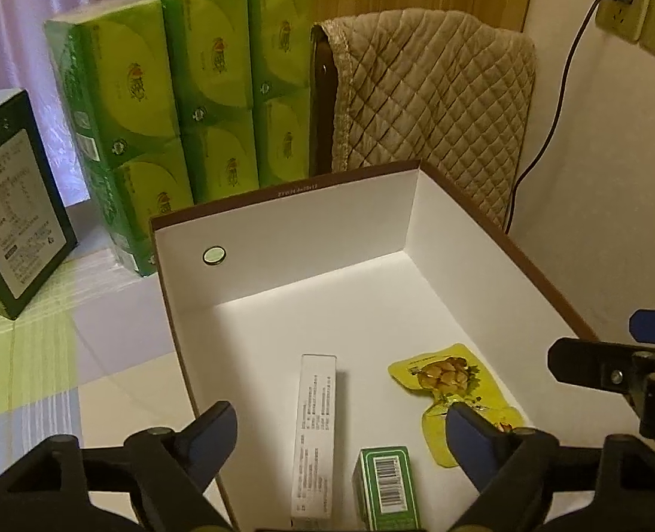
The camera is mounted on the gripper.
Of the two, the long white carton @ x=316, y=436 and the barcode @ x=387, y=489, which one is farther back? long white carton
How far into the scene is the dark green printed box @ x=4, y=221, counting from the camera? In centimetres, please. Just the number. 35
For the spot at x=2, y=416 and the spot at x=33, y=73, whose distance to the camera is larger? spot at x=33, y=73
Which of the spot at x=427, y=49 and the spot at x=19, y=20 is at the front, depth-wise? spot at x=427, y=49
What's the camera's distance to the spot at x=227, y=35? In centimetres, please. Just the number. 36
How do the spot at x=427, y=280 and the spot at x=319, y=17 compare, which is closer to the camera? spot at x=427, y=280
